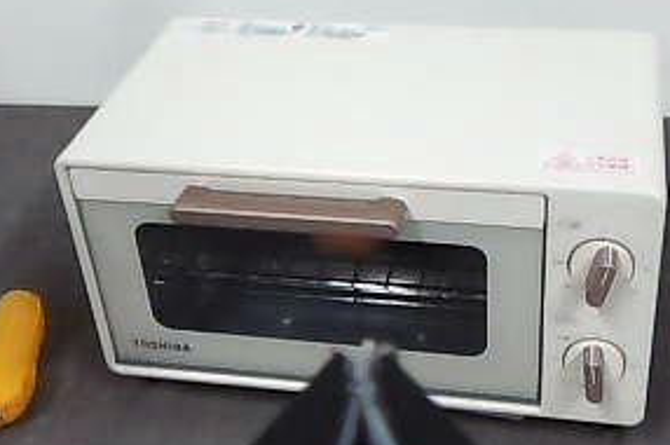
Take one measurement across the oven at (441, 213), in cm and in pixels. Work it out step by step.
True size ~ 35.2 cm
Edges: (60, 181), (662, 232)
Size in the image = sqrt((662 - 60)**2 + (232 - 181)**2) = 604 px
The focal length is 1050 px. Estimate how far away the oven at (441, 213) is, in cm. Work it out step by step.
Depth = focal length * true size / size in the image = 1050 * 35.2 / 604 = 61.2 cm
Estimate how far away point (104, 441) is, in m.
0.702
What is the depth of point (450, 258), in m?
0.618
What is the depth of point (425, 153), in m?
0.611
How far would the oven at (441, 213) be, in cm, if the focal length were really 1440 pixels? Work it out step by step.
Depth = focal length * true size / size in the image = 1440 * 35.2 / 604 = 83.9 cm
